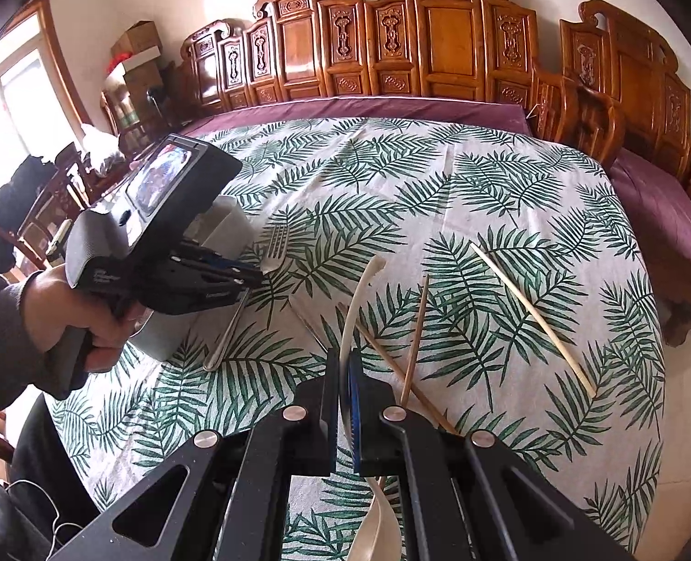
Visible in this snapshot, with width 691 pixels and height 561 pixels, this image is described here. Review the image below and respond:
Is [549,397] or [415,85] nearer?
[549,397]

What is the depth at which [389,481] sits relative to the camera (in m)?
0.156

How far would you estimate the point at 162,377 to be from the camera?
9.24 inches

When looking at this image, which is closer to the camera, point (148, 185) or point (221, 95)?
point (148, 185)

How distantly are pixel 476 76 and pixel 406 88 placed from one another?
0.298 metres

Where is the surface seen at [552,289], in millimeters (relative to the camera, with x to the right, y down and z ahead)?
(200, 8, 221)

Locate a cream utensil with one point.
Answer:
[361, 295]

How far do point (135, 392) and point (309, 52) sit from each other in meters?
1.410

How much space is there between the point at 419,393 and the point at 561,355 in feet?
0.427

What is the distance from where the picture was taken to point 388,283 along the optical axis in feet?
0.859

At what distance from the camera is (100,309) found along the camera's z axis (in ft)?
0.379

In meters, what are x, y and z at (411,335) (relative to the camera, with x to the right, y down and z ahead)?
(0.054, 0.045, 0.225)

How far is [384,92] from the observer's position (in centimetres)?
100.5

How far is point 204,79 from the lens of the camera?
1.297 meters

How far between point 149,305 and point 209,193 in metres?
0.073

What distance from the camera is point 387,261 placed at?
0.278 meters

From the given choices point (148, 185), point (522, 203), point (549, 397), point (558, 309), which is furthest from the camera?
point (522, 203)

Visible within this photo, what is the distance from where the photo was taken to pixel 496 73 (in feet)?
2.428
